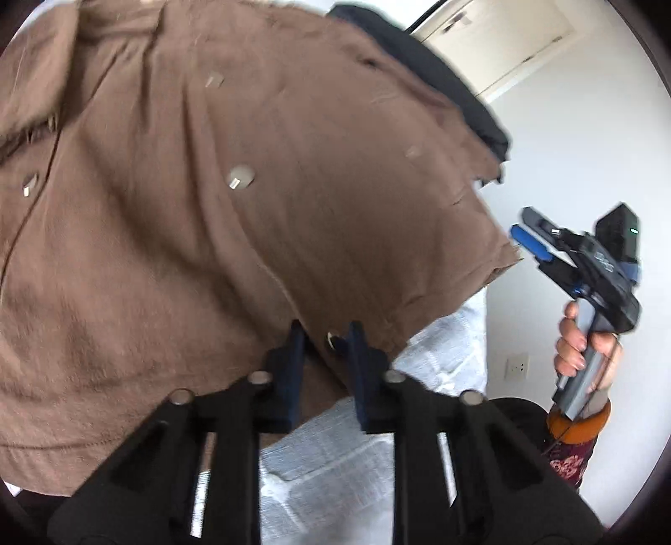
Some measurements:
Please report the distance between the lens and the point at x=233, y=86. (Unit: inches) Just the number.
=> 6.9
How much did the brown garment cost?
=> Can't tell from the photo.
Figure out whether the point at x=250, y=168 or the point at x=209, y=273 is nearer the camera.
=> point at x=209, y=273
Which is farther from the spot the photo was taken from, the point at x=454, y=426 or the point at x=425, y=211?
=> point at x=425, y=211
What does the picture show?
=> A black gripper reaches toward a brown buttoned garment over a pale quilted surface, while a hand at the right holds another gripper-like device.
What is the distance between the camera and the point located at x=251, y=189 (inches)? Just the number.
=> 6.2
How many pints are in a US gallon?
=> There are 8 pints in a US gallon.
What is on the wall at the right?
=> A white electrical outlet.
